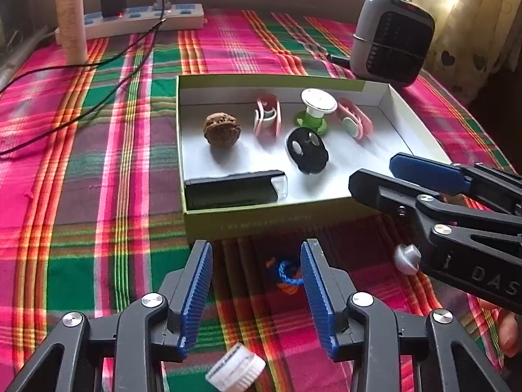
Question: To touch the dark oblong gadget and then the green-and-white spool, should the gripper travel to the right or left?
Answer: Right

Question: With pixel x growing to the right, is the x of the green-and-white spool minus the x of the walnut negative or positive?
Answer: Positive

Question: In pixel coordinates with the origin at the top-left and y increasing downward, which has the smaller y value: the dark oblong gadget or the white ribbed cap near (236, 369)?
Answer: The dark oblong gadget

